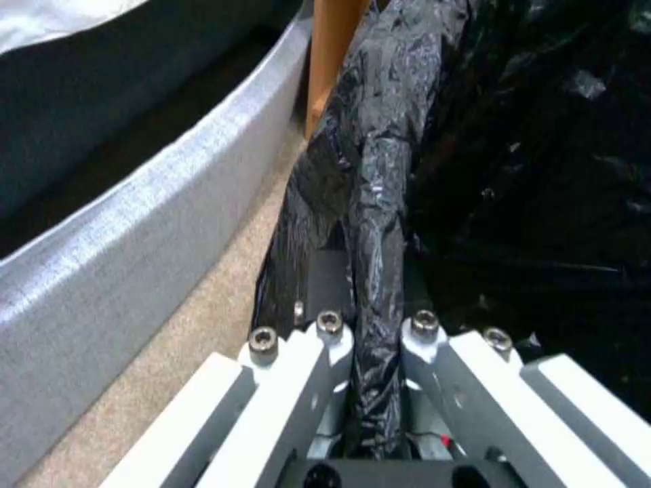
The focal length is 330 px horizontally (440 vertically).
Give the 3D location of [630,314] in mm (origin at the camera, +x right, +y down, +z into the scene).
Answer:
(183, 32, 193)

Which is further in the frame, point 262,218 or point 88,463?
point 262,218

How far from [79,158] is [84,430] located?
239mm

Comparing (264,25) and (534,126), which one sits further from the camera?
(264,25)

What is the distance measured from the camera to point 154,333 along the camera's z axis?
44.4cm

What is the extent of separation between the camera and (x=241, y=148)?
1.623 ft

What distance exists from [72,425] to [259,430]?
0.44 m

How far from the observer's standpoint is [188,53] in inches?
15.78

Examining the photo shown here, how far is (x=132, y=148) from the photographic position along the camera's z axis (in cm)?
35.8

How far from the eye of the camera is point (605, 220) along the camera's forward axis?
0.19 m

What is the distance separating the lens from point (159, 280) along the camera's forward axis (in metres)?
0.41

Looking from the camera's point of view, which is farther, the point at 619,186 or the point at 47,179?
the point at 47,179

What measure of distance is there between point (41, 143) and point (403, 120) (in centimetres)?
32.0

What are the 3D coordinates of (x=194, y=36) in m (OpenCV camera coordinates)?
(-0.162, -0.193, 0.407)

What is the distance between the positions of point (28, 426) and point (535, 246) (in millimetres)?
463

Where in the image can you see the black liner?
[373,223]

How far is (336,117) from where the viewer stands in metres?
0.13

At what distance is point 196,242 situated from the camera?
1.491ft
